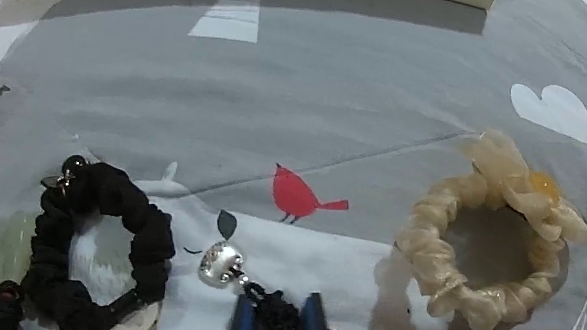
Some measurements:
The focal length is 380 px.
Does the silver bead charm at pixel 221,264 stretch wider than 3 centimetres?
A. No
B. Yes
A
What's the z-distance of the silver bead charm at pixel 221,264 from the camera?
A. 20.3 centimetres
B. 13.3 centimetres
B
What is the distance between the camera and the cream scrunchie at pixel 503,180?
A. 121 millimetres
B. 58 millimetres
A
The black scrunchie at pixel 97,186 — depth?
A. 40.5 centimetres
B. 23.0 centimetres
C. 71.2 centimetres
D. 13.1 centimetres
D
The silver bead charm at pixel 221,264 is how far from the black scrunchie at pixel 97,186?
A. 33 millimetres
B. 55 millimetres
B
